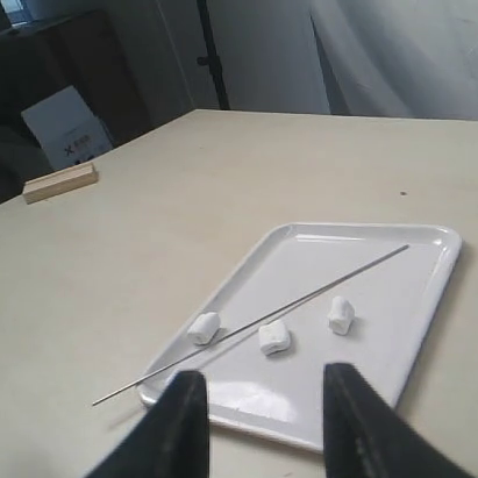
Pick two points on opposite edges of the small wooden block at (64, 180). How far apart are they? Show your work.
Physical size ≈ 11.4 cm
Edge pixels: (22, 194), (95, 171)
Size in the image = √((95 - 22)² + (194 - 171)²) = 77 px
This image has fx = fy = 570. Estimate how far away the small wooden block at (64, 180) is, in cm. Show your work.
Distance from the camera = focal length × physical size / size in the image = 570 × 11.4 / 77 = 84.4 cm
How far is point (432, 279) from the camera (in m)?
0.46
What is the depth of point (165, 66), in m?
1.84
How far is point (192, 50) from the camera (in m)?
1.72
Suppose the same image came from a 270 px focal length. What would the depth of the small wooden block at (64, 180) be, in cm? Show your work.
Distance from the camera = focal length × physical size / size in the image = 270 × 11.4 / 77 = 40.0 cm
